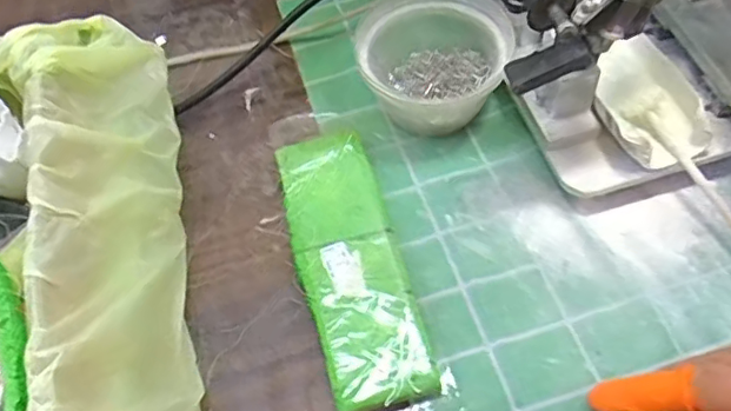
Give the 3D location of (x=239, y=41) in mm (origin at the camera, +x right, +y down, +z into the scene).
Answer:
(-96, -125, 507)

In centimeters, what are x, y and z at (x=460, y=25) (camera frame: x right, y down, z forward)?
(6.4, -12.1, 44.5)

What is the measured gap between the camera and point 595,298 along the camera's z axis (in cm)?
36.4

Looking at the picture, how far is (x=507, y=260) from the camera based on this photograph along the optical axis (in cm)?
38.5

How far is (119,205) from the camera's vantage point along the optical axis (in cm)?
35.4

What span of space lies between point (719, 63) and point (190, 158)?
34.2cm

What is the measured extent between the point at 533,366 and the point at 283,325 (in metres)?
0.140

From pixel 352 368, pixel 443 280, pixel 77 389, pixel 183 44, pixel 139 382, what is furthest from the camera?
pixel 183 44

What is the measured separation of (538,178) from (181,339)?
23.4 cm

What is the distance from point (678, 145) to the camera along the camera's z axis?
1.251 ft

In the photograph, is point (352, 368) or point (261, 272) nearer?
point (352, 368)

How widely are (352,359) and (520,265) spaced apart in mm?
114

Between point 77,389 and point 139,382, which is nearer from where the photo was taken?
point 77,389

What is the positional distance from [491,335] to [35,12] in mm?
456

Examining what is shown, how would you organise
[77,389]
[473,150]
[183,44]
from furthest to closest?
[183,44]
[473,150]
[77,389]

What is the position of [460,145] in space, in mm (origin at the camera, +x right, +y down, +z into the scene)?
(63, -39, 434)

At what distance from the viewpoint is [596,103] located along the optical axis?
38.7cm

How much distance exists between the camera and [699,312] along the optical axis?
35.2 centimetres

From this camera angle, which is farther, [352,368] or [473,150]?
[473,150]

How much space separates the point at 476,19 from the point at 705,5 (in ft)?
0.468

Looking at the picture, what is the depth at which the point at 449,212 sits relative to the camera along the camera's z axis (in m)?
0.405

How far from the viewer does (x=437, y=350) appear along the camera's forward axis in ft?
1.151

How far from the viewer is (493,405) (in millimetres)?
336
